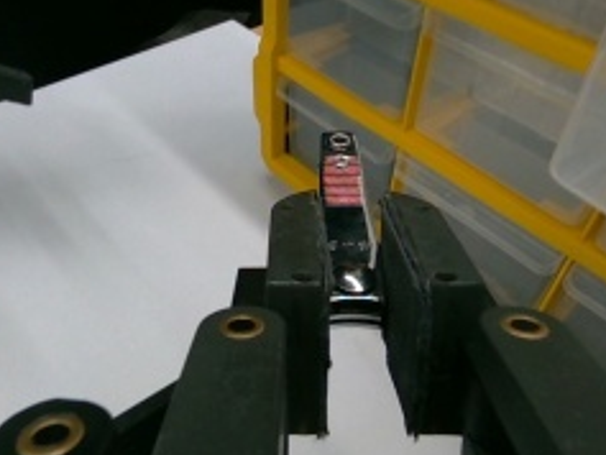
Work out how far point column 11, row 282 is from the camera's viewpoint. Answer in m. Number only. -> 0.409
So how much further back is point column 136, row 354 than point column 497, row 116, then? Answer in m. Number only. -> 0.076
Measure how much further back point column 272, row 121 is relative to point column 548, row 14. Answer in m. Number only. -> 0.200
I need to know which is nearer the camera, point column 461, row 77 or point column 198, row 180. -> point column 461, row 77
